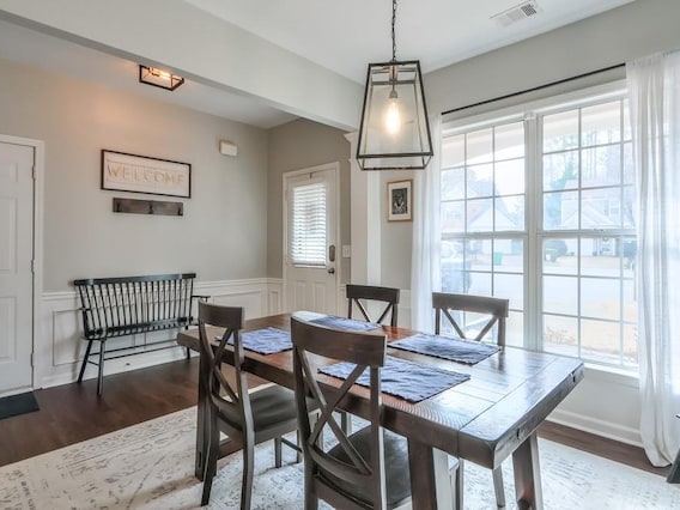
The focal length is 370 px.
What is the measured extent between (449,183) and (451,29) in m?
1.16

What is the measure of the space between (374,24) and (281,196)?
8.41 feet

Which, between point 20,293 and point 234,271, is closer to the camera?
point 20,293

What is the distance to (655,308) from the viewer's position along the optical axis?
2120 mm

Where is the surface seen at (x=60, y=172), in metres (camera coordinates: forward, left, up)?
(3.49, 2.53, 0.74)

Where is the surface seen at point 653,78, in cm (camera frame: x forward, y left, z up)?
(214, -186, 105)

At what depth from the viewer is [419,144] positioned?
1.79 metres

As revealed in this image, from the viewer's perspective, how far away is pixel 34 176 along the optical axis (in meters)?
3.36

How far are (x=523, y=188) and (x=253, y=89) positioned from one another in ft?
7.00

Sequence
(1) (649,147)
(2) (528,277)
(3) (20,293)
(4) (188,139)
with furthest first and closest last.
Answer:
(4) (188,139) > (3) (20,293) > (2) (528,277) > (1) (649,147)

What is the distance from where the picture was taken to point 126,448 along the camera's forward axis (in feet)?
7.84

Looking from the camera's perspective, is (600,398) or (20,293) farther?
(20,293)

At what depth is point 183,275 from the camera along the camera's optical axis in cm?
418

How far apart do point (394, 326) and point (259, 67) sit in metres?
2.09

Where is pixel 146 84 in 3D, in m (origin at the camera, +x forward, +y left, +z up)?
(3.63, 1.83, 1.62)

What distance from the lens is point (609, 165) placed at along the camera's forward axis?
7.94 feet

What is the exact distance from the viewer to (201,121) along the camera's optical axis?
439 centimetres

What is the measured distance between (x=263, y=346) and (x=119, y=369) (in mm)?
2692

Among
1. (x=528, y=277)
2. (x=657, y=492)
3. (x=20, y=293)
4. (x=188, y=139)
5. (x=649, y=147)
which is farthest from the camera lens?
(x=188, y=139)

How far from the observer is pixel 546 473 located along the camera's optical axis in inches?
79.7

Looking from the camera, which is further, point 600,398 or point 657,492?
point 600,398

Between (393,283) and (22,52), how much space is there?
364cm

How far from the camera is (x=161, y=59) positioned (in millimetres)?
2278
